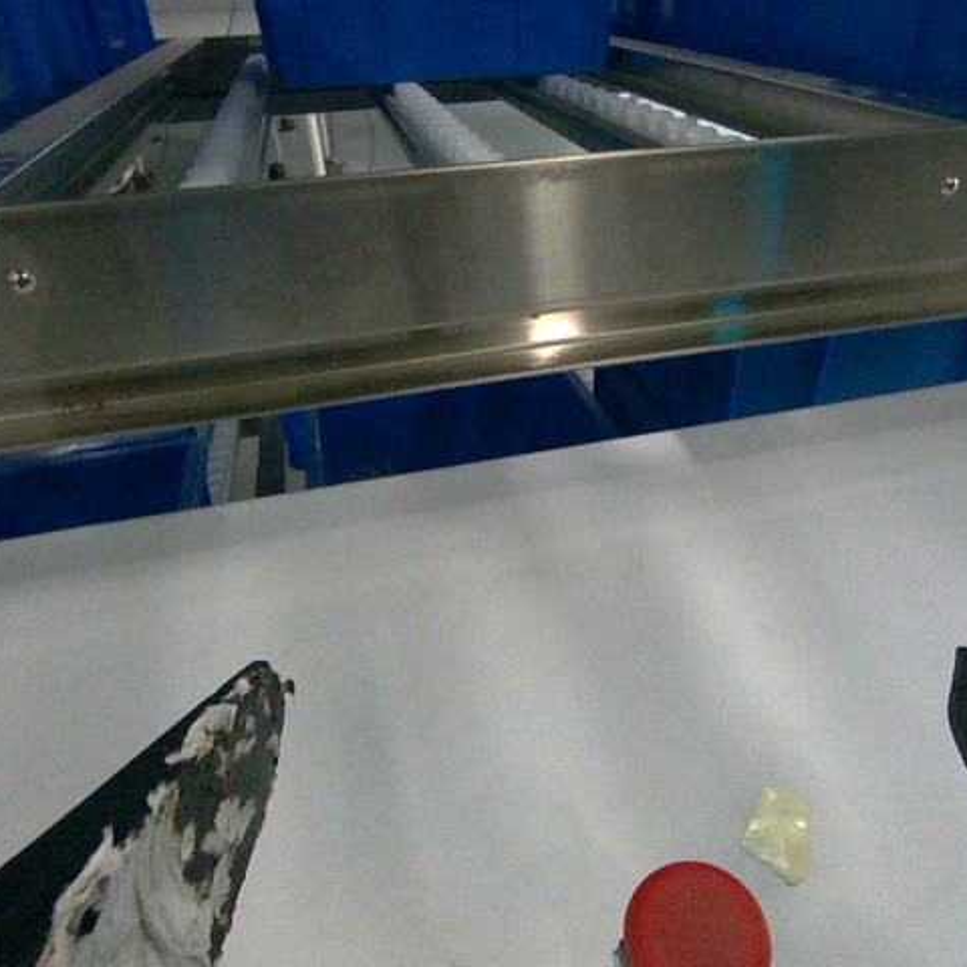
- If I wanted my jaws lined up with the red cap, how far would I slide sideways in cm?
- The left-right offset of the red cap with respect to the end effector is 2.7 centimetres right.
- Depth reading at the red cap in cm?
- From the viewpoint of this photo, the red cap is 21.1 centimetres away.
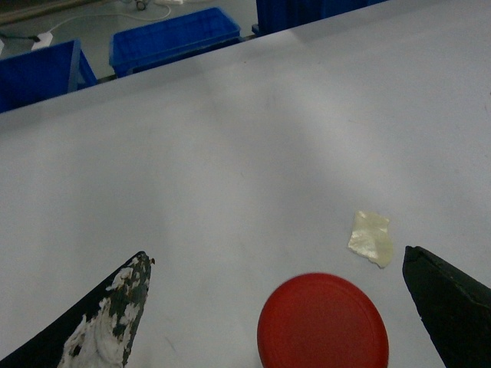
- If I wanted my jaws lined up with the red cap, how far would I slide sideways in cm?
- The left-right offset of the red cap with respect to the end effector is 1.1 centimetres right.
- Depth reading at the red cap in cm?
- From the viewpoint of this photo, the red cap is 8.9 centimetres away.
